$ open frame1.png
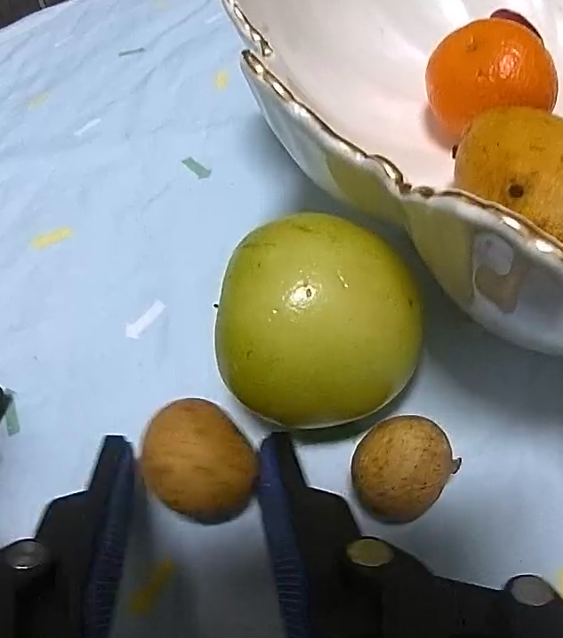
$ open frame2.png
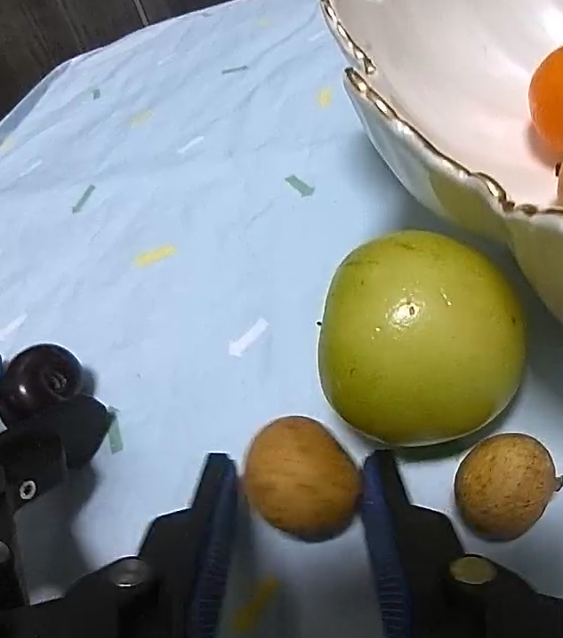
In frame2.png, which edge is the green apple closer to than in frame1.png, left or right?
Right.

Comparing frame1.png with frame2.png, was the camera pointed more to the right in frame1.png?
Yes.

